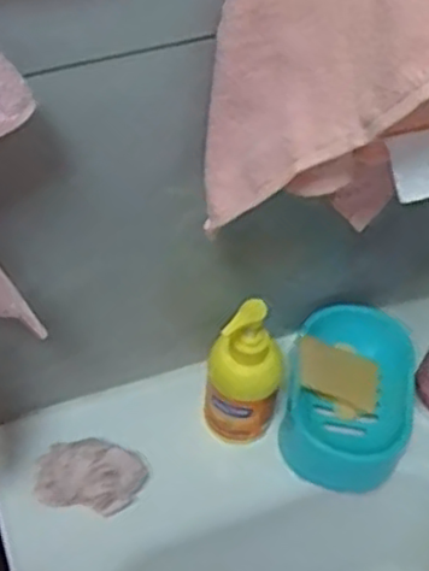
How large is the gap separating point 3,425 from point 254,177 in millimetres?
365

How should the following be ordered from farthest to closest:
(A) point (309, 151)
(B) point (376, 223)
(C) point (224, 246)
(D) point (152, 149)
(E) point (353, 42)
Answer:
(B) point (376, 223)
(C) point (224, 246)
(D) point (152, 149)
(A) point (309, 151)
(E) point (353, 42)

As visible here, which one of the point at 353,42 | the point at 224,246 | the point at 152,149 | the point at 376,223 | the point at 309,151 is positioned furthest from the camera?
the point at 376,223

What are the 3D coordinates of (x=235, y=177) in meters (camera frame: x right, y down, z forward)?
(0.013, -0.066, 0.501)

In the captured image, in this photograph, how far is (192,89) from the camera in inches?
19.30

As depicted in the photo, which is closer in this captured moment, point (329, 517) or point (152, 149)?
point (152, 149)

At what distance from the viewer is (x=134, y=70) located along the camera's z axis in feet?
1.495

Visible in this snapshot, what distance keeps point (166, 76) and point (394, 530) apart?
491 millimetres

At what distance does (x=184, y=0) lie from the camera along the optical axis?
1.426 feet

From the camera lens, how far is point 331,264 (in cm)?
72.6

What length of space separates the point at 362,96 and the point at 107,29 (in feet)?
0.447

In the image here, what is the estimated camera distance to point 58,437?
2.360 feet

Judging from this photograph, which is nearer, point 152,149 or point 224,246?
point 152,149

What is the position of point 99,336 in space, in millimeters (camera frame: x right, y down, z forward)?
(-96, 43, 674)

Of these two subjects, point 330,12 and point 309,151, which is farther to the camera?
point 309,151

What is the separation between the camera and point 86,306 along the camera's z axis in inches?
24.64

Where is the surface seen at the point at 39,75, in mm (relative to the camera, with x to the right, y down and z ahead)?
(-93, -111, 430)

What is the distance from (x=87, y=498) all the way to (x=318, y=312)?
0.890 ft

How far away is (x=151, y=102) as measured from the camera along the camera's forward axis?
484 mm

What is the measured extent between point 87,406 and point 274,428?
17.3 cm

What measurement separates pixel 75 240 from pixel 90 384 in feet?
0.710

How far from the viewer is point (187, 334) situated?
2.403ft

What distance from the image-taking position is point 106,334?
67.7cm
